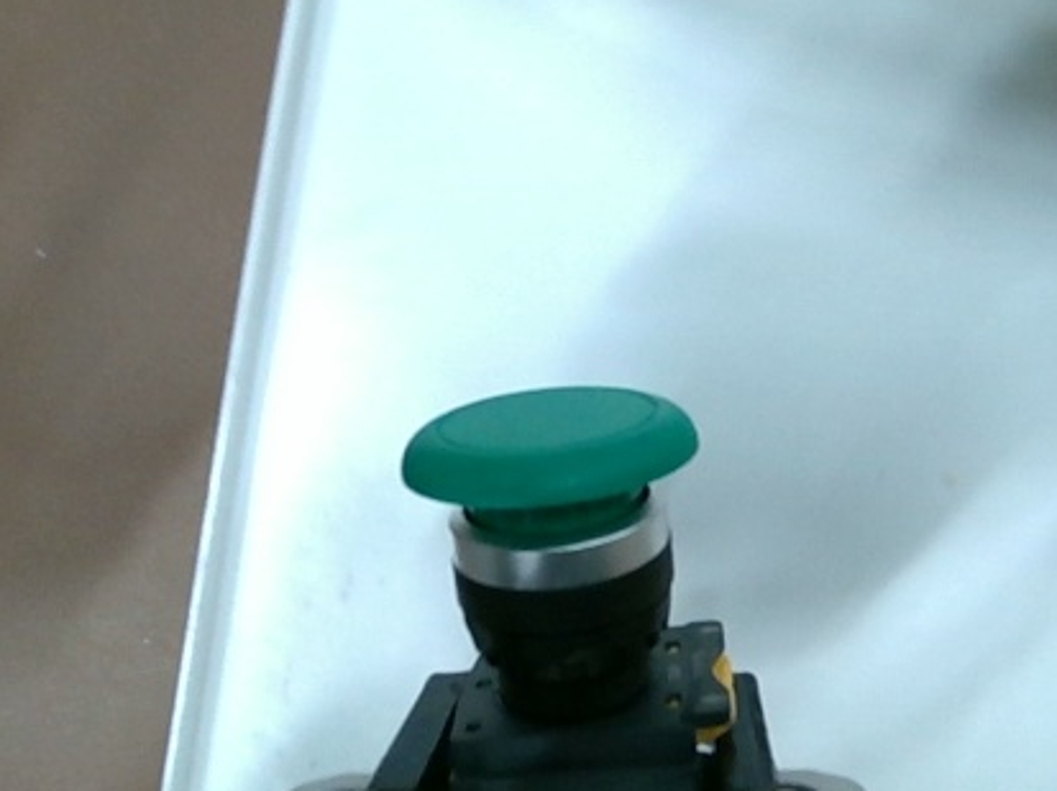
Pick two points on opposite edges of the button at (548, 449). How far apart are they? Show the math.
Real size ≈ 3.9 cm
Opposite edges: (404, 463), (697, 435)
Size in pixels = √((697 - 404)² + (463 - 435)²) = 294 px
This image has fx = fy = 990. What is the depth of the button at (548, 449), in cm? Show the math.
Depth = focal length · real size / size in pixels = 990 · 3.9 / 294 = 13.1 cm
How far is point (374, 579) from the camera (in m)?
0.217
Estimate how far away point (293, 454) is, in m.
0.216
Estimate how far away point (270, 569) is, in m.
0.213
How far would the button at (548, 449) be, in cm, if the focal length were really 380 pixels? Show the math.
Depth = focal length · real size / size in pixels = 380 · 3.9 / 294 = 5.0 cm
